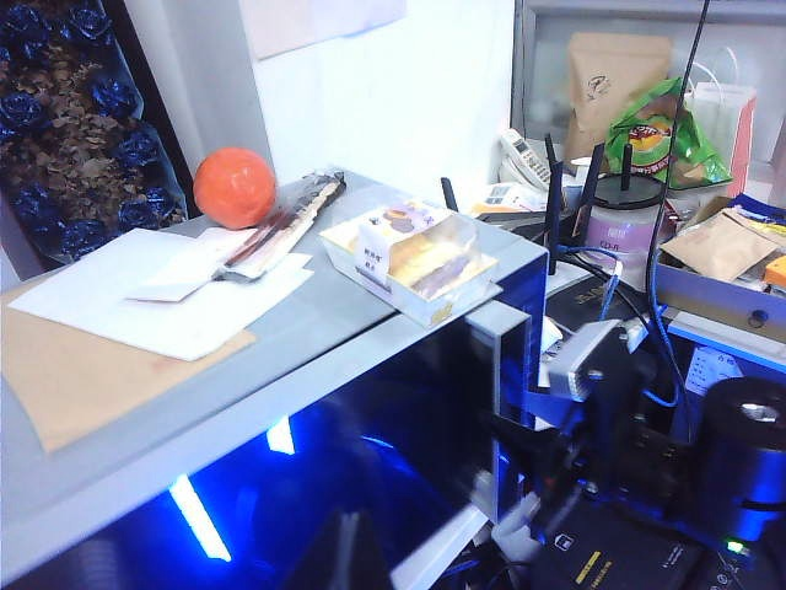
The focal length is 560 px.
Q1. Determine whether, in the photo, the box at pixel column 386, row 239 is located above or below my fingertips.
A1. above

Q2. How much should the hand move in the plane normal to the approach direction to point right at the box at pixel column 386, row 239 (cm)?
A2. 0.7cm left, 8.3cm down

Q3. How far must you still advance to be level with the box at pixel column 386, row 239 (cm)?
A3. approx. 31.5cm

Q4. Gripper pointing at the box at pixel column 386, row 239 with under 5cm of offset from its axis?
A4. nope

